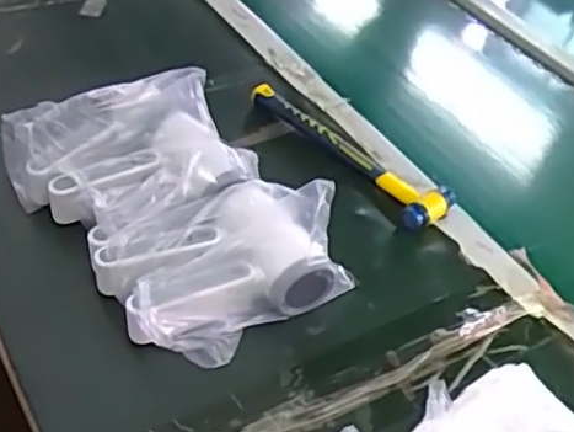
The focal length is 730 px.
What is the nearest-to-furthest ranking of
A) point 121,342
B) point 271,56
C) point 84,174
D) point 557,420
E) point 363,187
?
point 557,420, point 121,342, point 84,174, point 363,187, point 271,56

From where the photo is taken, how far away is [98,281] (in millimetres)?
580

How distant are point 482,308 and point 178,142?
299 mm

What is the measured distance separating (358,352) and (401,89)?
5.678 feet

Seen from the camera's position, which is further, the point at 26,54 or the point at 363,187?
the point at 26,54

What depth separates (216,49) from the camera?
0.87 meters

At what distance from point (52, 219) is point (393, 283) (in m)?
0.31

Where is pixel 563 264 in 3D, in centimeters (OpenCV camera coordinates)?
(72.6, 13.0, 199.7)

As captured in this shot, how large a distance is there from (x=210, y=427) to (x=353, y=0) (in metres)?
1.67

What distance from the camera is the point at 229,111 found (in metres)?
0.82

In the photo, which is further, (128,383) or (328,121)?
(328,121)

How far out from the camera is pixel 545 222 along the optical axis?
85.95 inches

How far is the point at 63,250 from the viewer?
25.11 inches

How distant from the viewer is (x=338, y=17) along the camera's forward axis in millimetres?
2042

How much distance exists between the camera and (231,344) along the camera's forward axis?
56.7cm

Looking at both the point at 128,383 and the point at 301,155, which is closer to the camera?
the point at 128,383

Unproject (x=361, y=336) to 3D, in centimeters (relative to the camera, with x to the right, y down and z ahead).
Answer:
(6.0, 9.8, 59.6)

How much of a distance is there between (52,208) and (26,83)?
0.27 m

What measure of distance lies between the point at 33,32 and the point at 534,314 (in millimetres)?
632

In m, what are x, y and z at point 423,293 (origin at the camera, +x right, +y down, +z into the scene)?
(0.117, 0.068, 0.643)

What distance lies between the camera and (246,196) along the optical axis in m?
0.59

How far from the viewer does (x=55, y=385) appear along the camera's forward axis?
516mm

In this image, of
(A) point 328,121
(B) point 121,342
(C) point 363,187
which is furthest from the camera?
(A) point 328,121
